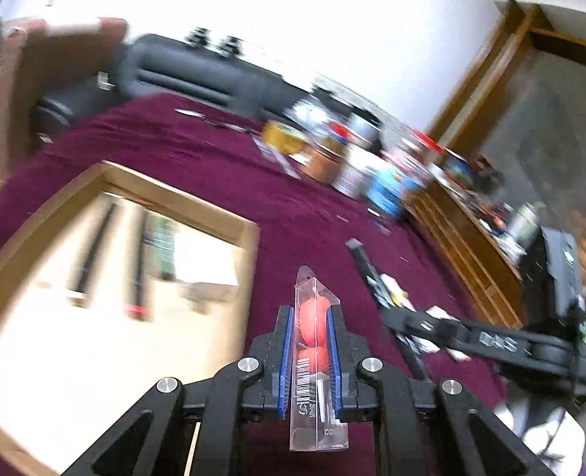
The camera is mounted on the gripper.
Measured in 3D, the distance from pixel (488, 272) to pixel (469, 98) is 1.208 m.
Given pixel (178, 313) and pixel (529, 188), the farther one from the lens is pixel (529, 188).
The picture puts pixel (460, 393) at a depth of 0.059 m.
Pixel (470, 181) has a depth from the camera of 1.247 m.
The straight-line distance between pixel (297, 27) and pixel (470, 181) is 1.416 m.
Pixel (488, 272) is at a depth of 0.907 m.
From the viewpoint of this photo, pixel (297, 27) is 1.282 m away.
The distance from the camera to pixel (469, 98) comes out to 1.298 m.
